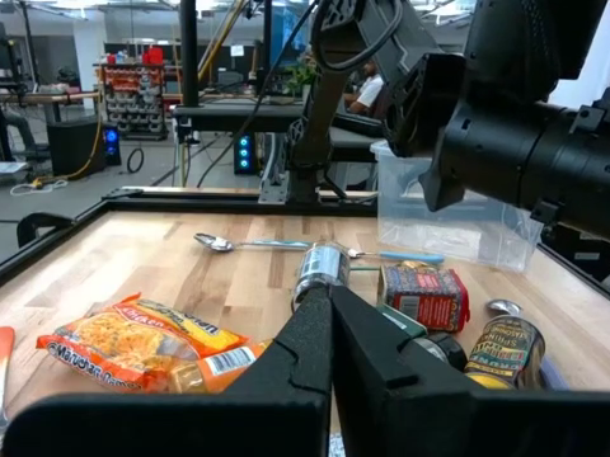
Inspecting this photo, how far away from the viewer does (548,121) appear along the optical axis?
0.677 ft

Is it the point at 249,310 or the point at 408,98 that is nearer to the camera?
the point at 408,98

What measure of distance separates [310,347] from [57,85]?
5.42 metres

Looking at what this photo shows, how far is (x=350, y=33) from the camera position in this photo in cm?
44.5

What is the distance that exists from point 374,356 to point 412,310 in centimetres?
36.7

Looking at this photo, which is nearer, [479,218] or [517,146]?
[517,146]

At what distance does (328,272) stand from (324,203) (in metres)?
0.38

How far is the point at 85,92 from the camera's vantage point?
180.42 inches

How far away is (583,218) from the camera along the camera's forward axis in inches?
7.61

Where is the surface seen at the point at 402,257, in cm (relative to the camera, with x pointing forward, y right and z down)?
(59.9, 13.9, 4.1)

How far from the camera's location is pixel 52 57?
4.73 meters

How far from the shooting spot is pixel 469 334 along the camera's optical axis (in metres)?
0.42

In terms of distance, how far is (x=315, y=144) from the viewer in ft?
2.23

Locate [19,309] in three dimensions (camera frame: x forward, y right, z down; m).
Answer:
(0.432, -0.312, 0.088)

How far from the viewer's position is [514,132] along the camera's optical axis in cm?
21.2

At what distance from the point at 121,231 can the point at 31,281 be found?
18.6 centimetres

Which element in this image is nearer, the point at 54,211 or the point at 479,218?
the point at 479,218

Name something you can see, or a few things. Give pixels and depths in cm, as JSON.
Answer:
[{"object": "orange ramen noodle packet", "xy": [144, 345], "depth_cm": 32.1}]
